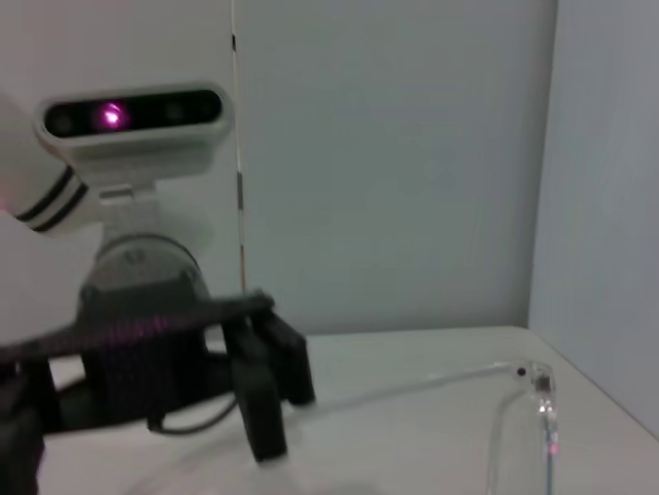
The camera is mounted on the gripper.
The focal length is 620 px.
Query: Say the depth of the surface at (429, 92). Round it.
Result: Roughly 28 inches
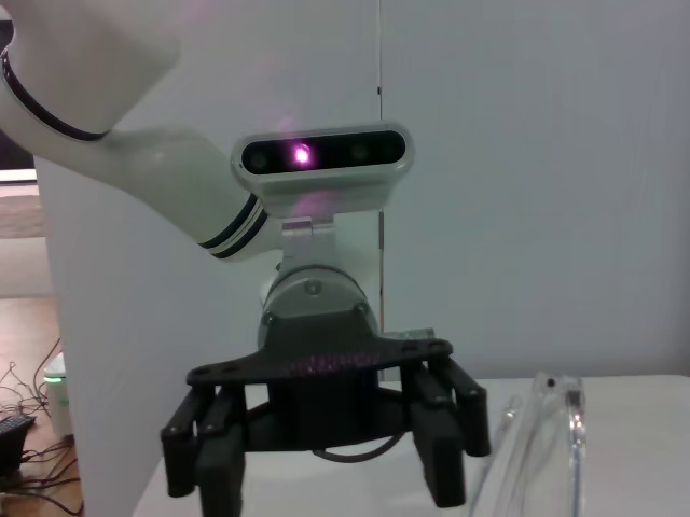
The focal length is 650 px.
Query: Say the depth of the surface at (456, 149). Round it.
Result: Roughly 29 inches
